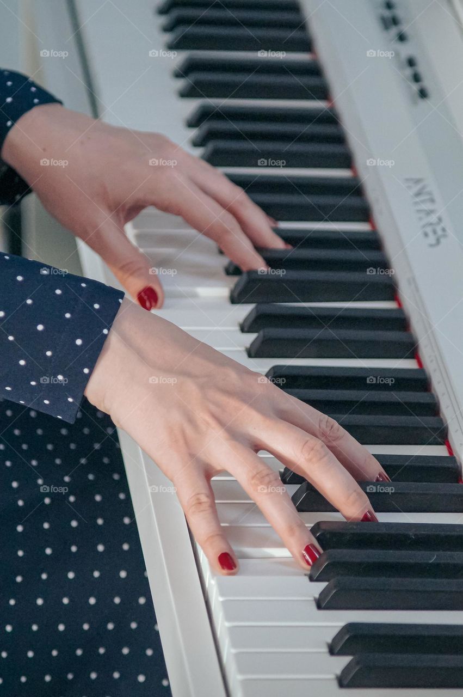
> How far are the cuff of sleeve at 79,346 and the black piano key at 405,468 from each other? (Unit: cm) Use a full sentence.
The cuff of sleeve at 79,346 and the black piano key at 405,468 are 18.4 cm apart.
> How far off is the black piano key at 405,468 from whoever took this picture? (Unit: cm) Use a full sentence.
The camera's distance to the black piano key at 405,468 comes out to 66.3 cm.
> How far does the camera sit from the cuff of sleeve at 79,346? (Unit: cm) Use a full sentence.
From where the picture was taken, the cuff of sleeve at 79,346 is about 66.2 cm away.
